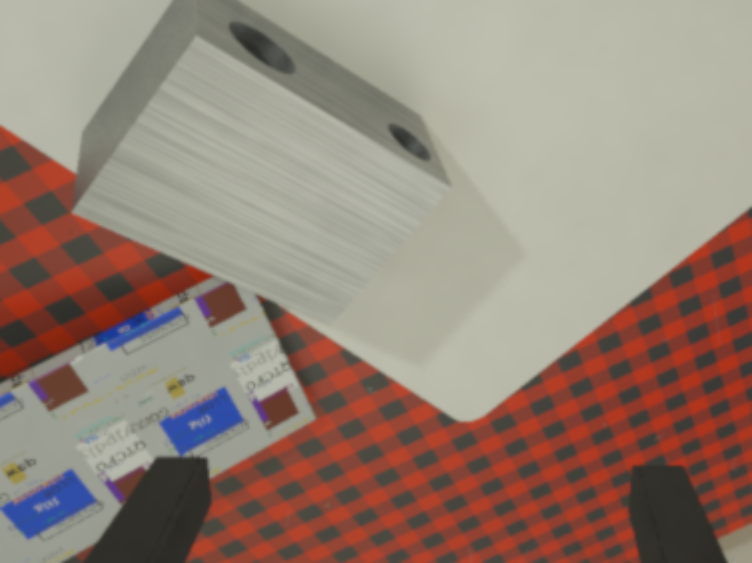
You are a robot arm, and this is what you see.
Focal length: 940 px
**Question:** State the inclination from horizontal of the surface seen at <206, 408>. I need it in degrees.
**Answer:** 14

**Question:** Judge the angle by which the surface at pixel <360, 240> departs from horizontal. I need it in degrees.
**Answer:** 0

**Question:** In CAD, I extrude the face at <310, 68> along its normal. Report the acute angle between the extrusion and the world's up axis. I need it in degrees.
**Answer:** 90

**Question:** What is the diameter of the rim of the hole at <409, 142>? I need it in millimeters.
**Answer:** 17

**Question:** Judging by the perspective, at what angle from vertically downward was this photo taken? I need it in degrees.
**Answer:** 40

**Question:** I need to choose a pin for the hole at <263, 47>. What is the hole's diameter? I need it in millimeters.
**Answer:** 23

